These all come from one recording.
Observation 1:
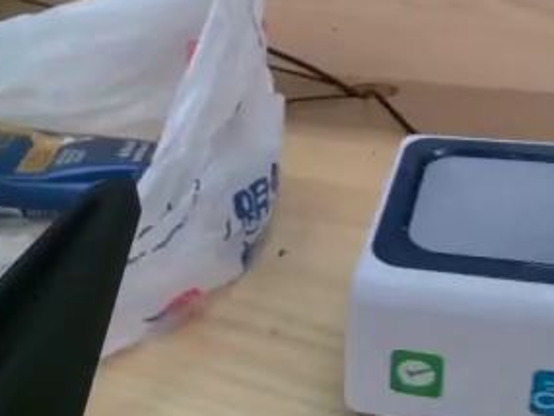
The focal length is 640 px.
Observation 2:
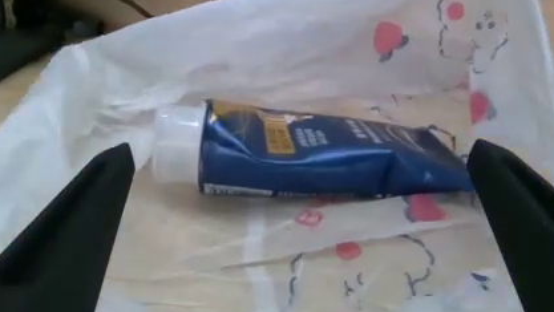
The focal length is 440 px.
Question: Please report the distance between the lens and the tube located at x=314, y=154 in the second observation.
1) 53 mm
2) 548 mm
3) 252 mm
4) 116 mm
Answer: 3) 252 mm

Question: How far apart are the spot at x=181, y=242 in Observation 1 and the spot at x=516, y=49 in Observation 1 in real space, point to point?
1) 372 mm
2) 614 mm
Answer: 1) 372 mm

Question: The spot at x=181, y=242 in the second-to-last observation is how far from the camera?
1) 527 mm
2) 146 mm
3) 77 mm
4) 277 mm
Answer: 4) 277 mm

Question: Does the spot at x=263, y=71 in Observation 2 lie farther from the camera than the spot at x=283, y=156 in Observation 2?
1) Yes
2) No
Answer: 1) Yes

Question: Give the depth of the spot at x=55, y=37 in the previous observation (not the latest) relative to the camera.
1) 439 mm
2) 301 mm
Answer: 1) 439 mm

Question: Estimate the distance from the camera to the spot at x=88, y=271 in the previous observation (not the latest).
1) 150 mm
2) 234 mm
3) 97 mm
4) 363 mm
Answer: 3) 97 mm

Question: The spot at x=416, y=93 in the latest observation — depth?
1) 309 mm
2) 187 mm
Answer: 1) 309 mm

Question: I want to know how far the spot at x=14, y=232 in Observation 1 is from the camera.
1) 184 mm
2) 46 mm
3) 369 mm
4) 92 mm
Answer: 3) 369 mm

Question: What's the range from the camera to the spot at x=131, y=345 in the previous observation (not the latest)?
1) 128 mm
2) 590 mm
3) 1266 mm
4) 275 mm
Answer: 4) 275 mm

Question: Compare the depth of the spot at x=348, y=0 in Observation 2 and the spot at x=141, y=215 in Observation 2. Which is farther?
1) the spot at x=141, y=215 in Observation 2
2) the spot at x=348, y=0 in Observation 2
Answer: 2) the spot at x=348, y=0 in Observation 2

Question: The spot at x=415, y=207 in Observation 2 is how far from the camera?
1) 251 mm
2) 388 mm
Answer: 1) 251 mm

